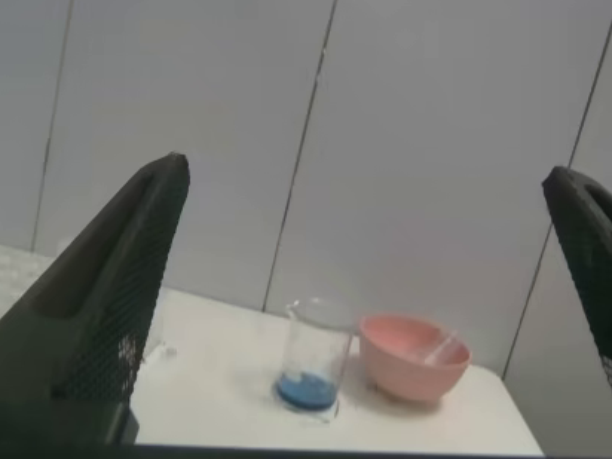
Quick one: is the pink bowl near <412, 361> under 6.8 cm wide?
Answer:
No
